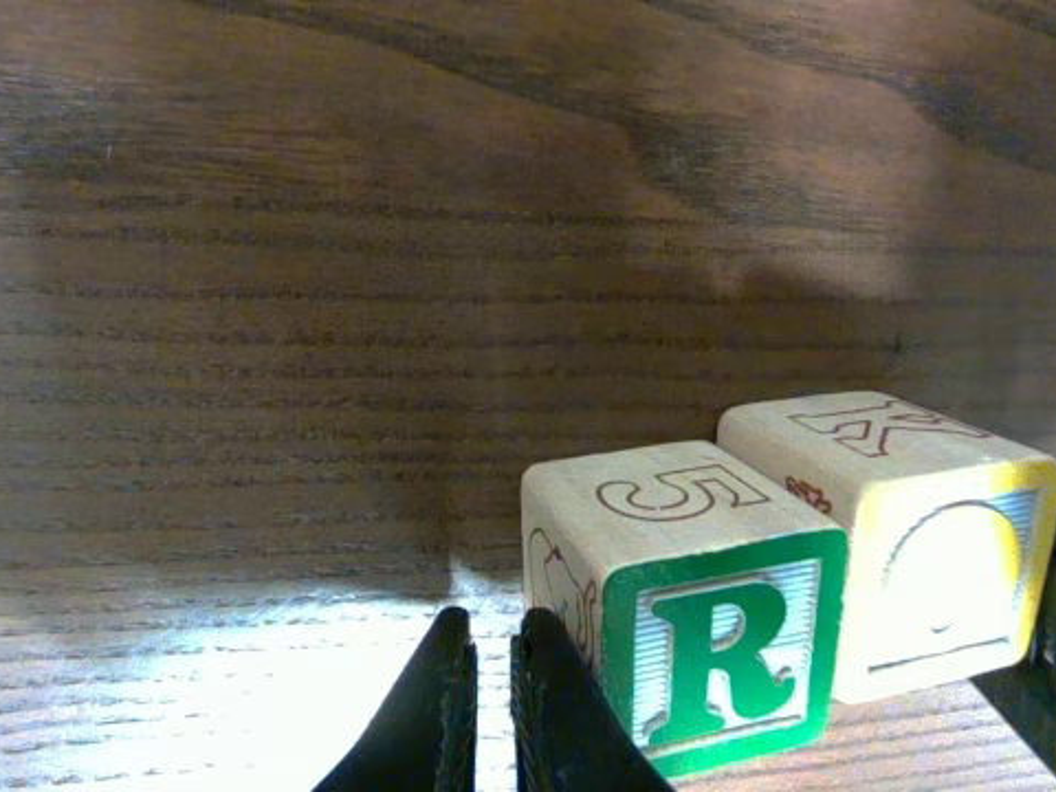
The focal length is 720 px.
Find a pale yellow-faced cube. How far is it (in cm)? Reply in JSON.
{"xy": [940, 493], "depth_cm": 8.3}
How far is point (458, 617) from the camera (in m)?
0.09
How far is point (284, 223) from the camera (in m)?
0.09
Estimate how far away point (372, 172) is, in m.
0.09
